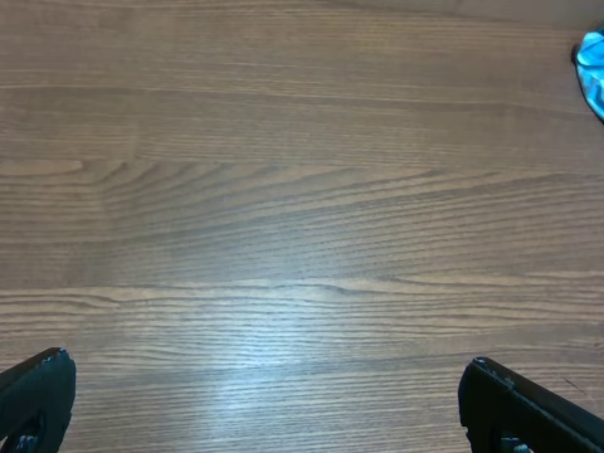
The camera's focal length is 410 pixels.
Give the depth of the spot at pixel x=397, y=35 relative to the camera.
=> 53.7 cm or so.
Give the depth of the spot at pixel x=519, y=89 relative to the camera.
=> 54.8 cm or so.
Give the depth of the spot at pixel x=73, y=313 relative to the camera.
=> 31.0 cm or so.
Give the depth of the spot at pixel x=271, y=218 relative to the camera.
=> 38.6 cm or so.
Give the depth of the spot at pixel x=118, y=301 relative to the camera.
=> 32.2 cm or so.
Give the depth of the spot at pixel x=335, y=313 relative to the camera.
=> 36.4 cm or so.
